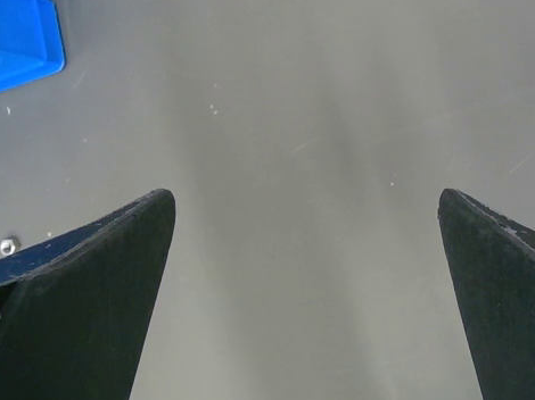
With pixel x increasing to the right, is the image centre's x minus the blue tray @ x=6, y=36's x-coordinate negative or positive? Positive
From the camera's perspective, if the gripper moves sideways to knock the small nut @ x=6, y=242 aside, is the gripper side closest to the small nut @ x=6, y=242 its left or right? Left
Should a rope on the small nut @ x=6, y=242 be pulled rightwards to centre it in the frame? Yes
If the blue tray @ x=6, y=36 were knocked straight sideways toward the farther of the photo's left and right edges, which edge would it head for, right or left? Right
